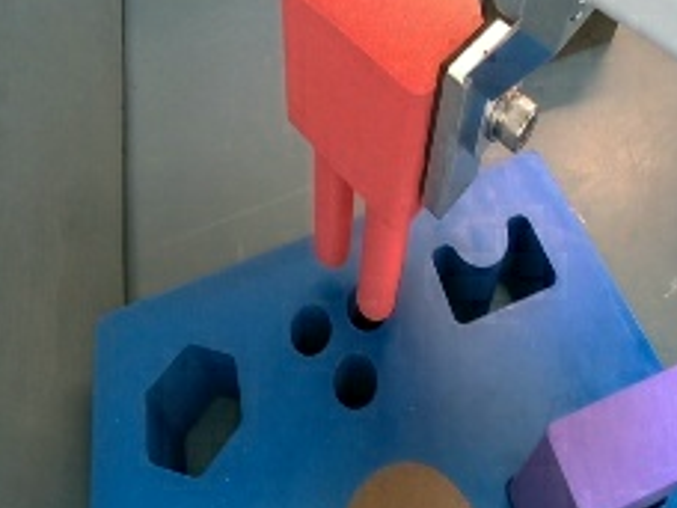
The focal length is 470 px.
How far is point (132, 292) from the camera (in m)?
0.28
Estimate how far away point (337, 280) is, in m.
0.22
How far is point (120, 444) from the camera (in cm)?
18.9
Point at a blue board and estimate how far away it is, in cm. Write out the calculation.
Position in the image: (452, 384)
Endpoints: (96, 369), (657, 369)
Size in the image = 657 - 96 = 561 px
Real size ~ 23.9 cm
Distance = focal length * real size / size in the image = 470 * 23.9 / 561 = 20.0 cm
